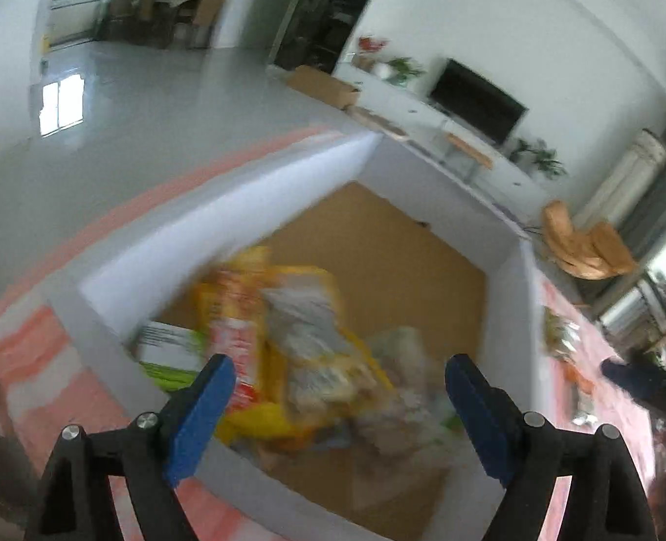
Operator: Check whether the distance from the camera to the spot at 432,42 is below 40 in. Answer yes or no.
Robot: No
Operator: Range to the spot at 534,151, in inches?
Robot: 88.2 in
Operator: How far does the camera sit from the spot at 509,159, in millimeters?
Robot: 2402 mm
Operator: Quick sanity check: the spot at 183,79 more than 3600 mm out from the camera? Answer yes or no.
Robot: No
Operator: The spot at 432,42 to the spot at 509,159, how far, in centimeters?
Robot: 135.4 cm
